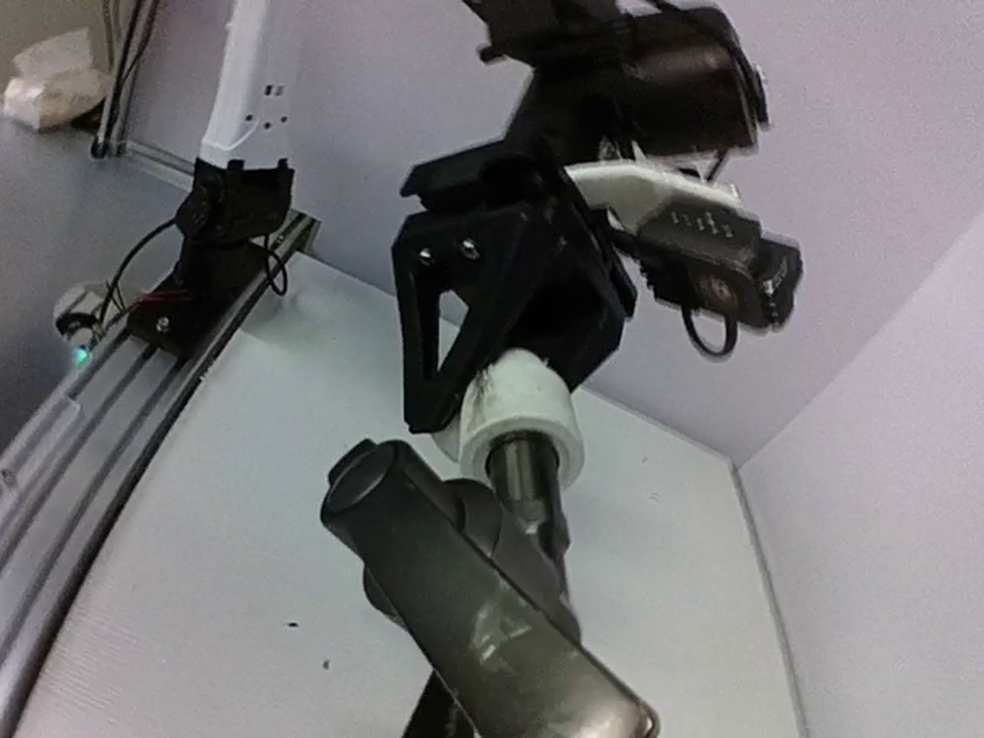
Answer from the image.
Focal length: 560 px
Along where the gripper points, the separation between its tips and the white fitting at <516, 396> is 3.4 in.
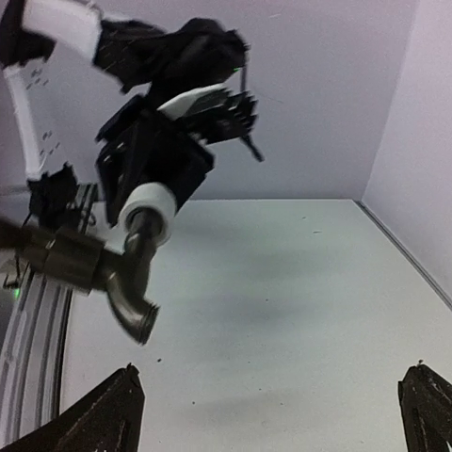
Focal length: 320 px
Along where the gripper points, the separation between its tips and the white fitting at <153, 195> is 5.1 in.
